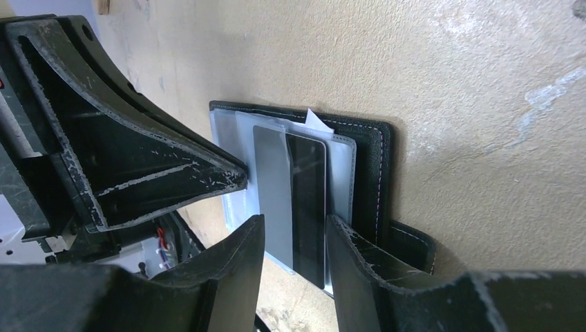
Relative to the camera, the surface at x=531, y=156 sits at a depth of 8.2cm.
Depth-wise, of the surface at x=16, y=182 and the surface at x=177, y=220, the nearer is the surface at x=16, y=182.
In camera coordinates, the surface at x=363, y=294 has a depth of 6.7cm.
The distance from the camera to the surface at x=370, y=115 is 12.1cm.
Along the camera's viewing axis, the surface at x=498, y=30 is 8.1cm out.
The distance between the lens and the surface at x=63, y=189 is 14.3cm.
